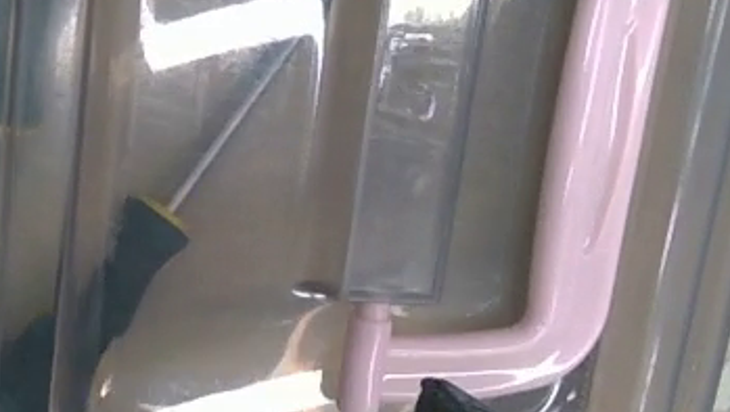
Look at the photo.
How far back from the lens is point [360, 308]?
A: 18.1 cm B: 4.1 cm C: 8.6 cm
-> A
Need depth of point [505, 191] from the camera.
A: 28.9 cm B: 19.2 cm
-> B
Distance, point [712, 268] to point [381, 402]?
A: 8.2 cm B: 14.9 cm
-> A
